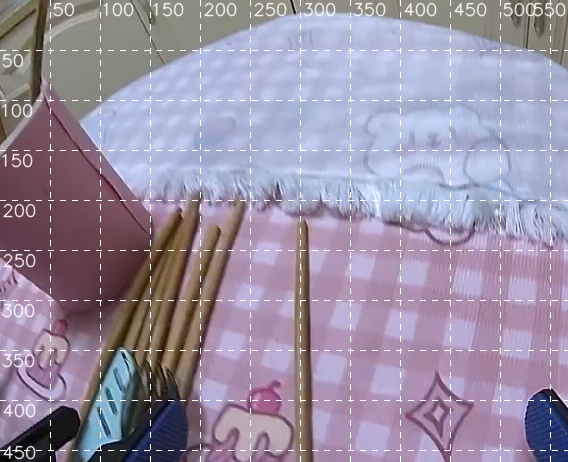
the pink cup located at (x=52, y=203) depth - 18 centimetres.
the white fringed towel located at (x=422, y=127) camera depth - 23 centimetres.
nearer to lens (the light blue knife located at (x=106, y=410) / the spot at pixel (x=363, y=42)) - The light blue knife located at (x=106, y=410).
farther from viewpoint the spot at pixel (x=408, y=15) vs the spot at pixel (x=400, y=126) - The spot at pixel (x=408, y=15).
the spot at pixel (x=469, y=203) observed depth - 19 centimetres.
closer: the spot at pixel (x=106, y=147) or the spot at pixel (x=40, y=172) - The spot at pixel (x=40, y=172).
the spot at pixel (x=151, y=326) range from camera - 20 centimetres.
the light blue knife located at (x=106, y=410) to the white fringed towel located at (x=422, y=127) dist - 22 centimetres.
